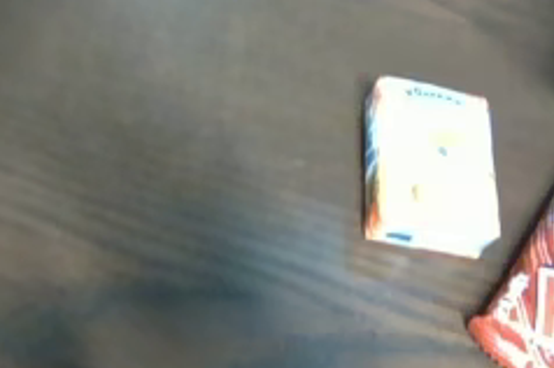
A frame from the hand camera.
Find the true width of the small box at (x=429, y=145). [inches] I'd put it at 2.1 inches.
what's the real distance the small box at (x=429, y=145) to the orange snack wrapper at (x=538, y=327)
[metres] 0.085 metres or so.
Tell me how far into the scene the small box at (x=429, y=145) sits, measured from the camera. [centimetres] That's 32.5 centimetres.
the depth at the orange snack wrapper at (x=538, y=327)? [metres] 0.305 metres, roughly.
